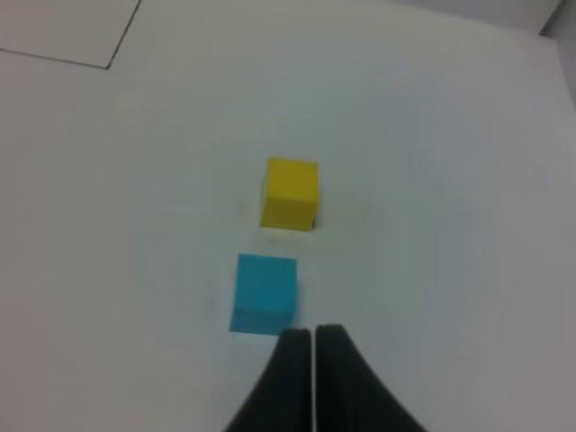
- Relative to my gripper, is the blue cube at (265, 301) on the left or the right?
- Left
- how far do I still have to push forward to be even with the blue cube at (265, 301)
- Approximately 21 centimeters
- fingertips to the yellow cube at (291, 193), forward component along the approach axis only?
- Approximately 28 centimeters
